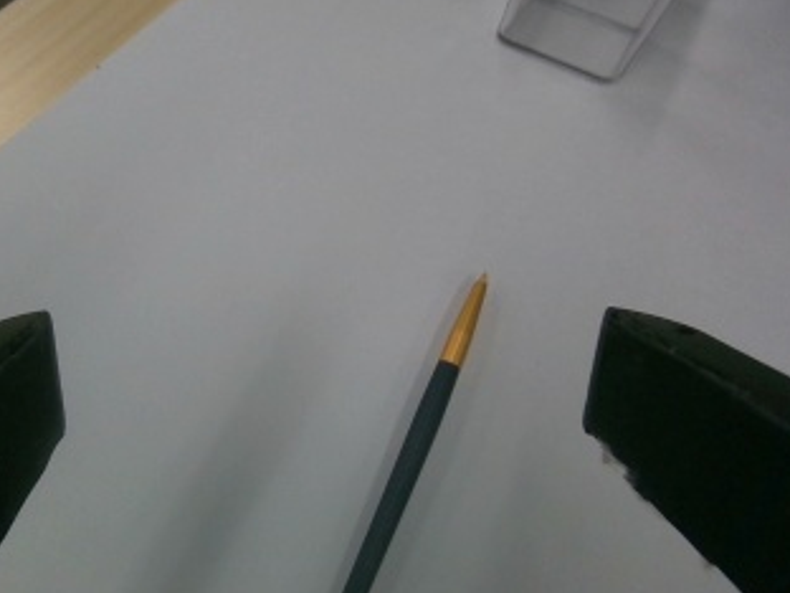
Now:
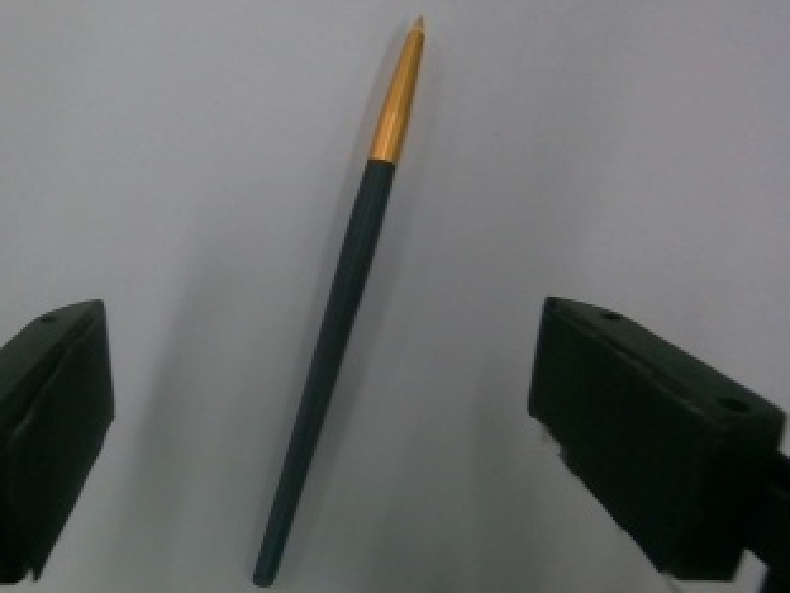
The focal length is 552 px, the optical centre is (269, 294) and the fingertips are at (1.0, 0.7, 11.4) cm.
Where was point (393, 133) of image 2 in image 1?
[460, 344]
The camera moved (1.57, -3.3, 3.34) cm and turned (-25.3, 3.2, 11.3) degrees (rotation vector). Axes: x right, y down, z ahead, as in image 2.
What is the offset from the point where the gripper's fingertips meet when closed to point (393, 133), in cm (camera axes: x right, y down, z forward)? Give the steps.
In image 1: (460, 344)
Lens distortion: small
Corrected for the turn = (460, 344) rotated by (25.3, -3.2, -11.3) degrees = (420, 56)
Parallax in y = 56 - 133 = -77 px
Pixels from centre = 56 - 294 = -238 px
Depth = (focal length * move down - pixels from centre * move ahead) / parallax = (552 * (-3.3) - (-238) * 3.34) / (-77) = (-1821.6 - (-794.92)) / (-77) = -1026.68 / (-77) = 13.3 cm
Right of the camera = (x - centre x) * depth / focal length = (393 - 269) * 13.3 / 552 = 3.0 cm
Down from the camera = (y - centre y) * depth / focal length = (133 - 294) * 13.3 / 552 = -3.9 cm
From the fingertips = (right, down, depth) - fingertips = (3.0, -3.9, 13.3) - (1.0, 0.7, 11.4) = (2.0, -4.6, 1.9) cm
If I closed now, would that point be between the fingertips? no
